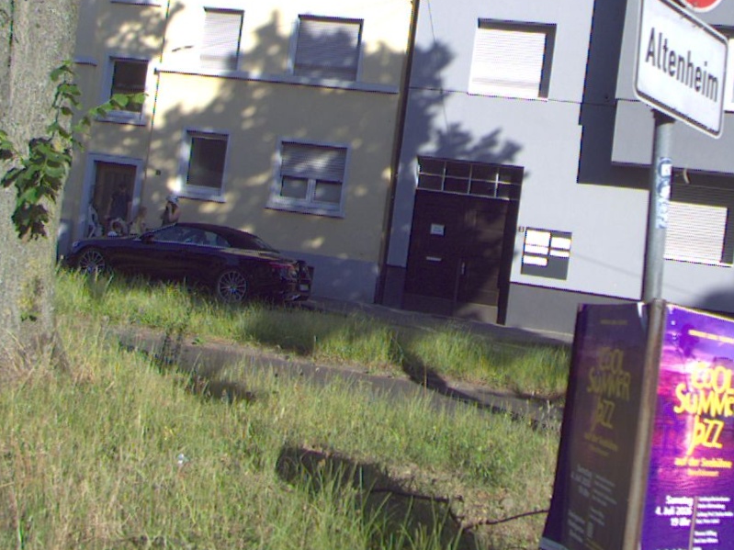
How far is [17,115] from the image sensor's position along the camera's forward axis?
5823mm

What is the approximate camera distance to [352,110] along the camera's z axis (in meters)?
20.9

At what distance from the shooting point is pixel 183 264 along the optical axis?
1701 cm

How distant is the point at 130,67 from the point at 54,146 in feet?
65.8

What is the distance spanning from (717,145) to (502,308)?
17251 millimetres

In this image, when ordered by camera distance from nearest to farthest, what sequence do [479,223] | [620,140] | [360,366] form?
[360,366] < [620,140] < [479,223]

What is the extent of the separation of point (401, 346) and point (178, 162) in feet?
41.3

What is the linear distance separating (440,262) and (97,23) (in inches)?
406

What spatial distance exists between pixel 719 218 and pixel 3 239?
16.4 m

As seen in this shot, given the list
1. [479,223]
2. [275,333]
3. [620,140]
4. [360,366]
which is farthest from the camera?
[479,223]

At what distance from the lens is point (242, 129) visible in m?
21.7

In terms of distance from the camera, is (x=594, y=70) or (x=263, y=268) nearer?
(x=263, y=268)

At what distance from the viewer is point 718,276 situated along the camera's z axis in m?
18.7

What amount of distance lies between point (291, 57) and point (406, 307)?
20.6 feet

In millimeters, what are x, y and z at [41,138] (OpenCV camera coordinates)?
(-2085, -850, 5899)

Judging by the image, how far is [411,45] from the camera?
67.8ft

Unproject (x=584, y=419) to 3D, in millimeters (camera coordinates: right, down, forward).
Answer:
(2234, 1413, 9235)

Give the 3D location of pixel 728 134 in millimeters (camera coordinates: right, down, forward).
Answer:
(1114, -416, 2734)

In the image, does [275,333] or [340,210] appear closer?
[275,333]

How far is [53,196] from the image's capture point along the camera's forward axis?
5805 mm

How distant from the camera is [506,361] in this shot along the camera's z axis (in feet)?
34.7

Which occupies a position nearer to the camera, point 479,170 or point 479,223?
point 479,223

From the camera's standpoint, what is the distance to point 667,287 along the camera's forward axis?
62.3 feet
